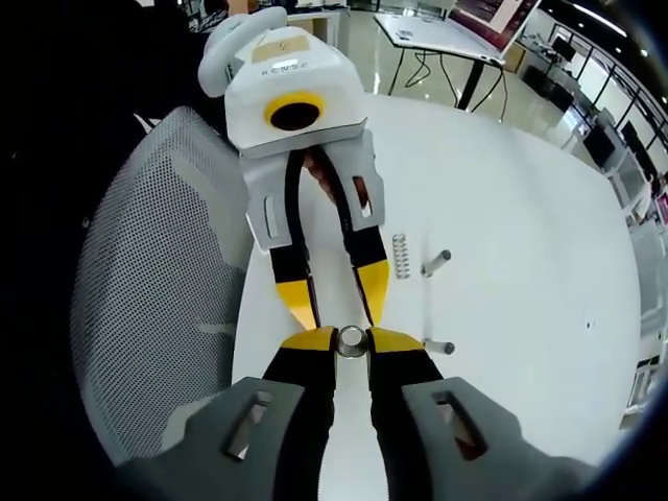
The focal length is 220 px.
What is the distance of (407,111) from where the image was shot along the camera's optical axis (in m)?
0.392

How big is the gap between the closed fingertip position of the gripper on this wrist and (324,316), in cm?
10.5

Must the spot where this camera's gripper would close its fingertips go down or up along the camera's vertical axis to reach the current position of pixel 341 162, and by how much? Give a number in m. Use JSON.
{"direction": "up", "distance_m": 0.109}

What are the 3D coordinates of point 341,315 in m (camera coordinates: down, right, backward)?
(0.080, -0.002, -0.226)

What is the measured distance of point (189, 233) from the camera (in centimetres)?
19.5

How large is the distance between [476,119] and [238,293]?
58.7 centimetres

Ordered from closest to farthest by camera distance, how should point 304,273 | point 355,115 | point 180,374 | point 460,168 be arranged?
1. point 355,115
2. point 304,273
3. point 180,374
4. point 460,168

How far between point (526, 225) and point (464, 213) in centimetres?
13.7

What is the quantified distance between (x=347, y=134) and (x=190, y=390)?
29.6 cm

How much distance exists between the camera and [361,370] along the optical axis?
0.199 meters

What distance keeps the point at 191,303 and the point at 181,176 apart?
135mm

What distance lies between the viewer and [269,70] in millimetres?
64

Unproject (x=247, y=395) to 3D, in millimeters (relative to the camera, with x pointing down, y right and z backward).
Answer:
(51, -31, -55)

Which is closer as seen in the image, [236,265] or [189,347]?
[189,347]

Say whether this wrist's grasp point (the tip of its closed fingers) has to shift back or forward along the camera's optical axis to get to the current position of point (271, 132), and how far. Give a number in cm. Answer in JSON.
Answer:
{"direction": "back", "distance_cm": 3.3}

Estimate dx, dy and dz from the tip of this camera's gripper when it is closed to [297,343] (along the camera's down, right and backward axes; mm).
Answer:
(-13, -25, 31)

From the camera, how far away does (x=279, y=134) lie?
96 millimetres

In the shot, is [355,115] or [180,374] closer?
[355,115]

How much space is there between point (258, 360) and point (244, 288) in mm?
85

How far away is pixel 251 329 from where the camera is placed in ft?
0.708

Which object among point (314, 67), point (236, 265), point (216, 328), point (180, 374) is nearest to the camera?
point (314, 67)

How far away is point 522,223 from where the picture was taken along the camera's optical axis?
284mm

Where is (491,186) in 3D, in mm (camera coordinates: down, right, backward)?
(-94, 255, -313)

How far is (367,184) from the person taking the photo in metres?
0.130

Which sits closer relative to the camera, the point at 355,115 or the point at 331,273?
the point at 355,115

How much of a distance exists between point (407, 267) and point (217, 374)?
0.888ft

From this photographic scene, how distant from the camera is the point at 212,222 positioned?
0.223m
